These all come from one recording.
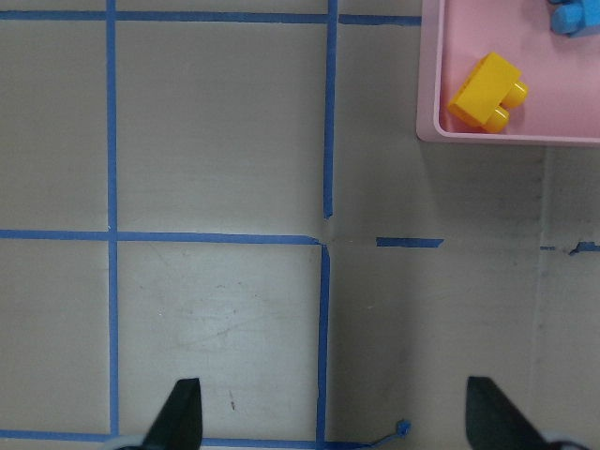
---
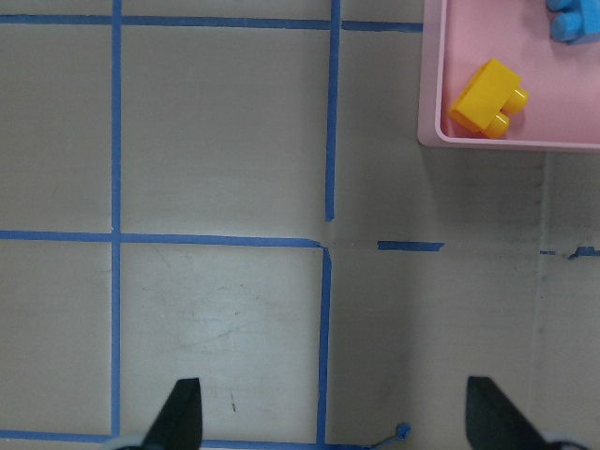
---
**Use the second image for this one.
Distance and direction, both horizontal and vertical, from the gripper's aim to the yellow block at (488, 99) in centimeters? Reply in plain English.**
Move 17.7 cm to the right and 15.7 cm up.

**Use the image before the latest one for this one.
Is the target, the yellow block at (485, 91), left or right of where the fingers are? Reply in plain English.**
Confirmed: right.

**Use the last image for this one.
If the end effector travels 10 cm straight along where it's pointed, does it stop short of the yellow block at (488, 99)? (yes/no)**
yes

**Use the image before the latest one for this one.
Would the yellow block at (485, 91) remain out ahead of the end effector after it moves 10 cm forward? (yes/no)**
yes

